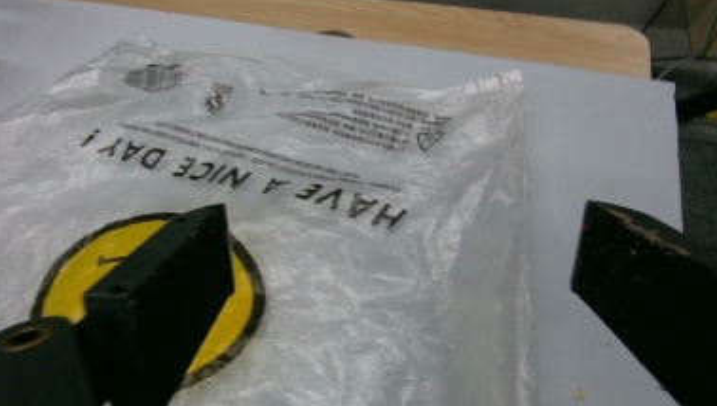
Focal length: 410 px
is the spot at pixel (655, 145) closer than 13 centimetres to the camera
True or false?
Answer: False
The spot at pixel (2, 16) is how far from the camera? I need it in cm. No need to be exact.
Answer: 42 centimetres
How far from the camera would you say the spot at pixel (384, 192) is? I need it in cm. No need to be exact.
Answer: 23 centimetres
What's the distance between the spot at pixel (33, 270) and the spot at pixel (655, 145)? I need it in cm. No need to be exact.
Answer: 35 centimetres
